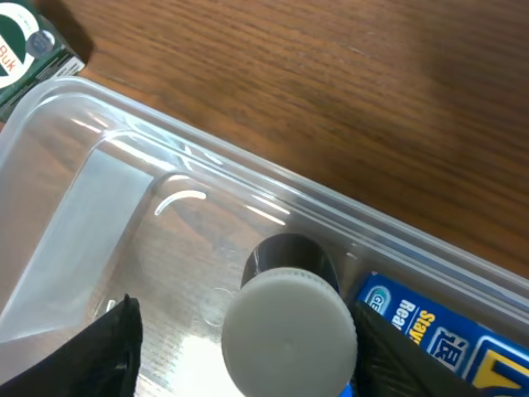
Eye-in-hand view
Input: which direction should the robot hand go, and how much, to face the small green box near (8,51) straight on
Tell me briefly.
Output: Slide 13.9 cm to the left and 6.3 cm up.
Input: How far off is the white cap near (289,336) from the hand's fingertips? Tell me briefly.
Output: Estimated at 2.2 cm.
Input: The small green box near (8,51): how far in front of the fingers, along the direction the hand points? Tell me briefly.
Output: Still 15.1 cm.
